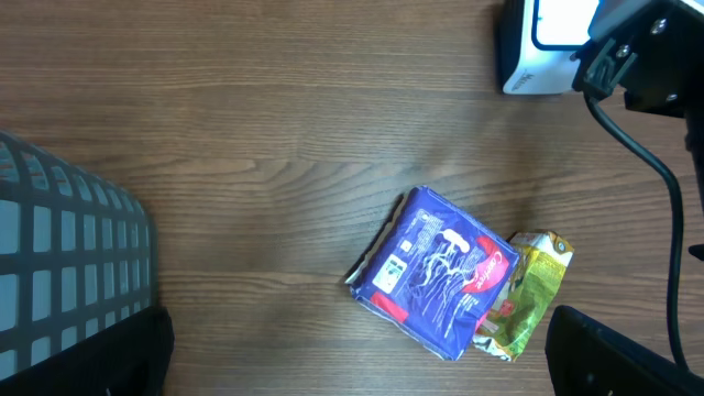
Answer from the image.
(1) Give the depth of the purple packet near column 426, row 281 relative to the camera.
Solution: The camera is 0.336 m from the purple packet near column 426, row 281.
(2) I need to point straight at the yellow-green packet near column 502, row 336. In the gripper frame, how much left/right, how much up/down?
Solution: To line the gripper up with the yellow-green packet near column 502, row 336 in its own frame, it should move 0.143 m to the right and 0.196 m down.
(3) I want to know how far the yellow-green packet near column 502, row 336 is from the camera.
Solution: That's 0.341 m.
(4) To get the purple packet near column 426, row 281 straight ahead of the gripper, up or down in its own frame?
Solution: To aim directly at the purple packet near column 426, row 281, the end effector must shift, in its own frame, down.
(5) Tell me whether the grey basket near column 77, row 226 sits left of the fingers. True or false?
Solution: True.
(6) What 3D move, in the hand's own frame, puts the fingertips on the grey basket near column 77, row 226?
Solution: The TCP reaches the grey basket near column 77, row 226 after a tool-frame translation of 0.180 m to the left, 0.045 m down and 0.128 m forward.
